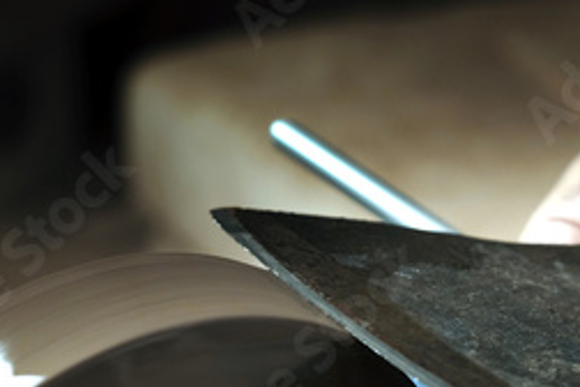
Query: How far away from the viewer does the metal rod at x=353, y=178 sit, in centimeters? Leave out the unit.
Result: 69.2
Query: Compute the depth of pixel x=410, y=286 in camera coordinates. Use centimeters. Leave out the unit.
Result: 55.2
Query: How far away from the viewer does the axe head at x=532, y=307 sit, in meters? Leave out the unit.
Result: 0.561
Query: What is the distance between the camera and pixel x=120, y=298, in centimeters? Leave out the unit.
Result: 52.9
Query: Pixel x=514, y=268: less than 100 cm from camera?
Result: Yep.
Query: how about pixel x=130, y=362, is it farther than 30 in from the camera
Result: Nope.
